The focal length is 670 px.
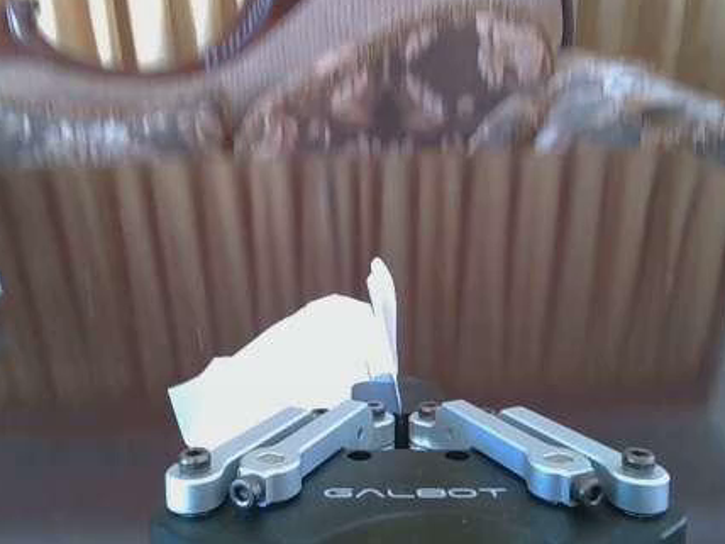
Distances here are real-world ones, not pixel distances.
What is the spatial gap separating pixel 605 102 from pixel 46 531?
0.990m

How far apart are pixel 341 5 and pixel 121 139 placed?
0.615 metres

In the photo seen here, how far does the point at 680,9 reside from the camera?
2165 mm

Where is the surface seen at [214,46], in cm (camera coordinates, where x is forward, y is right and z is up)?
(167.3, -38.0, 57.9)

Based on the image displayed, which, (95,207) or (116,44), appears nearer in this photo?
(95,207)

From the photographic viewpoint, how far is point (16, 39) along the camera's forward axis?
1.632m

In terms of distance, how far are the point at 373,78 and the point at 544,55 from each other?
38.1 centimetres

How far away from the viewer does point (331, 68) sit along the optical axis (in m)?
1.455

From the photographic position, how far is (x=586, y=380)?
28.0 centimetres

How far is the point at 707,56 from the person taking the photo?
2.274m

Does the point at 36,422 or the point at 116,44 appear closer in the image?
the point at 36,422

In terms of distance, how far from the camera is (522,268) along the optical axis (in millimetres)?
372

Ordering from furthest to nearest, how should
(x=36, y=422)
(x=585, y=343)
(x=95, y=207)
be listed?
(x=95, y=207) → (x=585, y=343) → (x=36, y=422)

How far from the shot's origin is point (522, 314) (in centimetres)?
32.8

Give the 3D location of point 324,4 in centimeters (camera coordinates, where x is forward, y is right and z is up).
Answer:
(160.5, -9.3, 66.2)

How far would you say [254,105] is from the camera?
1.501m

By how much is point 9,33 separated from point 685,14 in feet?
6.779
